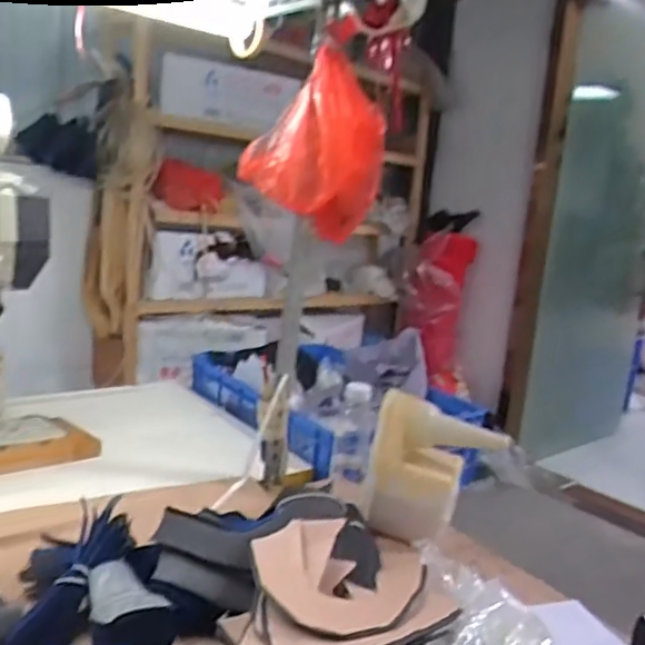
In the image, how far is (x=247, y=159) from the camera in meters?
1.002

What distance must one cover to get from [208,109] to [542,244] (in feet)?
4.807

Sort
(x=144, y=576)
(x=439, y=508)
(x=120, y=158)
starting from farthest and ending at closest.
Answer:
(x=120, y=158) → (x=439, y=508) → (x=144, y=576)

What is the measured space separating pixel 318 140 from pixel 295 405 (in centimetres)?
58.2

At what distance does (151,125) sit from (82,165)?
290 mm

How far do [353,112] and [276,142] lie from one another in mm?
128

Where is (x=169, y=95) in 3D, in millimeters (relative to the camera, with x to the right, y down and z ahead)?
(-533, -793, 2340)

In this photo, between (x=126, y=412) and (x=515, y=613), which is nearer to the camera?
(x=515, y=613)

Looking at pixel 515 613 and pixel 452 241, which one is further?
pixel 452 241

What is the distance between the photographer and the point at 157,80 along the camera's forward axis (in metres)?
2.331

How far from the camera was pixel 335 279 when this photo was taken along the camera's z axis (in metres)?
2.952

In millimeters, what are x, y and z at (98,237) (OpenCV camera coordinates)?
(-760, -288, 2275)

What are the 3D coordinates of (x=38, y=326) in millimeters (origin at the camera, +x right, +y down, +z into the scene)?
(-911, 12, 2151)

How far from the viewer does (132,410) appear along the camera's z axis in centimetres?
135.1

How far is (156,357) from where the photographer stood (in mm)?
2296

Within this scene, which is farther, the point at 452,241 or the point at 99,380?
the point at 452,241

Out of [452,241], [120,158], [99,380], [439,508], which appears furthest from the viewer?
[452,241]

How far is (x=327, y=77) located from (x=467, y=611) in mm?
694

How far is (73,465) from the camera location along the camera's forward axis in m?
1.081

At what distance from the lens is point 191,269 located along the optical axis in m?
2.363

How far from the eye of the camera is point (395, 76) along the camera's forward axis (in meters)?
0.972

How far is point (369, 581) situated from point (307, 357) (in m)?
0.913

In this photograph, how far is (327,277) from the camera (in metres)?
2.898
